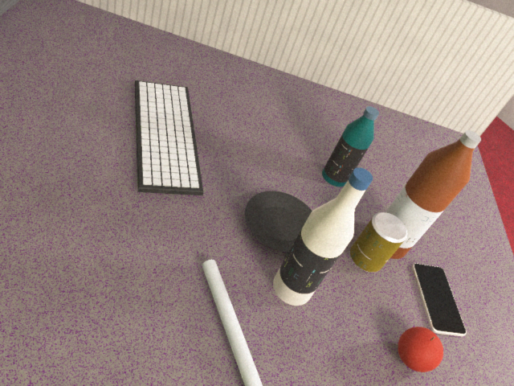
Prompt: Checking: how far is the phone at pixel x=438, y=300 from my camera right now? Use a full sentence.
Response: From the lens, the phone at pixel x=438, y=300 is about 37.4 in away.

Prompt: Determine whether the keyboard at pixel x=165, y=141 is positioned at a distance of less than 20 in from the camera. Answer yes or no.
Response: no

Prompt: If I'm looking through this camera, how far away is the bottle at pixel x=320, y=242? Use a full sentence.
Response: Looking through the camera, the bottle at pixel x=320, y=242 is about 28.7 in away.

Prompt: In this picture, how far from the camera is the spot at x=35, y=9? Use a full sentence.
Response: The photo places the spot at x=35, y=9 at a depth of 49.3 in.

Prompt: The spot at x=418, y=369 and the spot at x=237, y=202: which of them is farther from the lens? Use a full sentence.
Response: Of the spot at x=418, y=369 and the spot at x=237, y=202, the more remote from the camera is the spot at x=237, y=202.

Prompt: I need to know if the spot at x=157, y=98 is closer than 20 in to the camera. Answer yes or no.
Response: no

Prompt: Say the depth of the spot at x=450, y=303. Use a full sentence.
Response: In this image, the depth of the spot at x=450, y=303 is roughly 37.5 in.

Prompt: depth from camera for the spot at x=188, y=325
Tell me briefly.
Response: The depth of the spot at x=188, y=325 is 30.2 in.

